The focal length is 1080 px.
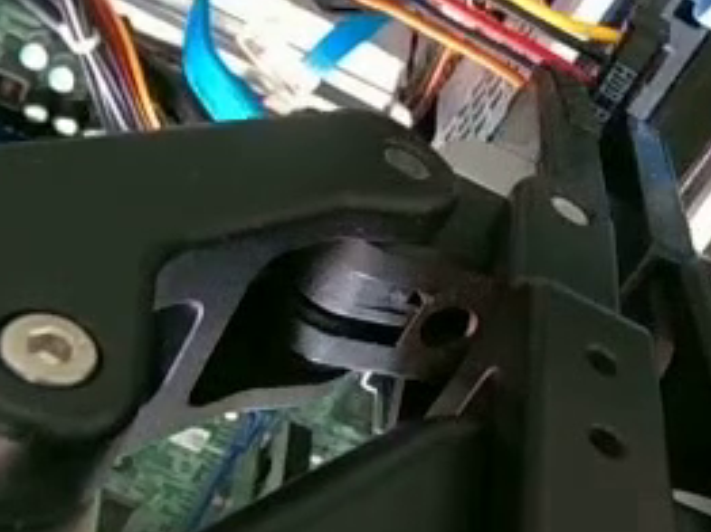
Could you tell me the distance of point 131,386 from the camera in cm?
7.7

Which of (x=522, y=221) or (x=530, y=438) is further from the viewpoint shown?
(x=522, y=221)

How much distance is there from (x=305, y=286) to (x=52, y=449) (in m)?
0.046

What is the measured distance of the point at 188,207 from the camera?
0.095 meters

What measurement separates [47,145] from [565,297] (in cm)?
4.8

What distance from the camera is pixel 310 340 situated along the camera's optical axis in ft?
0.376

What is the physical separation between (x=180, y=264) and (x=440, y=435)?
0.084 ft

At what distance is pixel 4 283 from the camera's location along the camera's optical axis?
0.260 feet

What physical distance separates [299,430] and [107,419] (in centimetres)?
30.4

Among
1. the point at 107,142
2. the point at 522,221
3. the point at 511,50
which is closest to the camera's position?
the point at 107,142

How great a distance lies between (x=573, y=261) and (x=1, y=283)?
6.2 centimetres

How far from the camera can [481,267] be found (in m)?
0.120

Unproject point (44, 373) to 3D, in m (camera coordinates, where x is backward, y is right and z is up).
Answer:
(-0.074, -0.020, -0.007)

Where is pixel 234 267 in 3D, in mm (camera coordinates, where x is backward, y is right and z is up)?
(-98, -10, 0)

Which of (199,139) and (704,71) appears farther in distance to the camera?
(704,71)

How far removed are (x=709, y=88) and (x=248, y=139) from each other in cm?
10.1

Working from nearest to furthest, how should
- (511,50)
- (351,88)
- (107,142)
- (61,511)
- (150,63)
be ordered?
(61,511) → (107,142) → (511,50) → (150,63) → (351,88)

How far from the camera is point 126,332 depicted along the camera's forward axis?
8.0cm

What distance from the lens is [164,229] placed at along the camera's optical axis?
0.299 ft

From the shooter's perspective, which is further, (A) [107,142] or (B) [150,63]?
(B) [150,63]

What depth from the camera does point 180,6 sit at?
334 millimetres

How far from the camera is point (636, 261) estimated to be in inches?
5.37

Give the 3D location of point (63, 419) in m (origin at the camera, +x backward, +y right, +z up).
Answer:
(-0.072, -0.018, -0.010)
